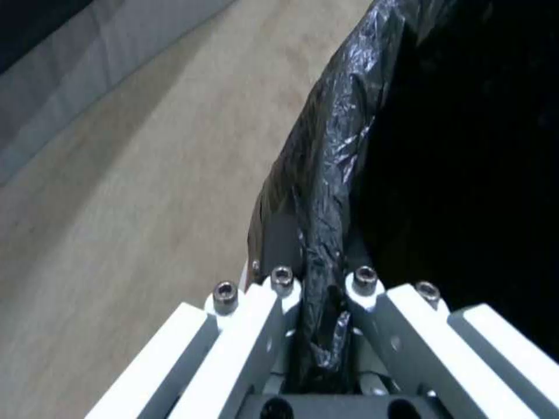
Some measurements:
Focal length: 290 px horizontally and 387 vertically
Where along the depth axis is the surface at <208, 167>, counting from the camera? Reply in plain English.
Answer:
The z-distance from the camera to the surface at <208, 167> is 60.0 cm.
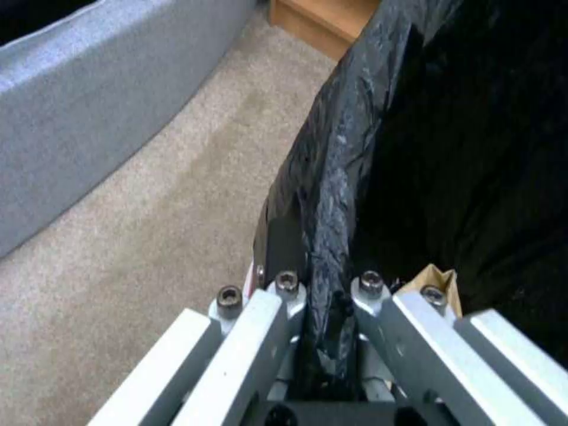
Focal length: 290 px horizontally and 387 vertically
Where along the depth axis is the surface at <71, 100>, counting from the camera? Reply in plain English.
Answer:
The z-distance from the camera to the surface at <71, 100> is 37.1 cm.
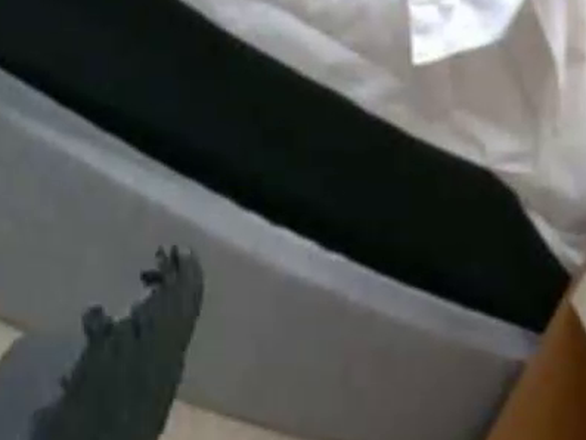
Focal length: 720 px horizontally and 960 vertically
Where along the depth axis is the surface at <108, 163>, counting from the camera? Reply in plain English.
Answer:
The z-distance from the camera to the surface at <108, 163> is 75.1 cm.
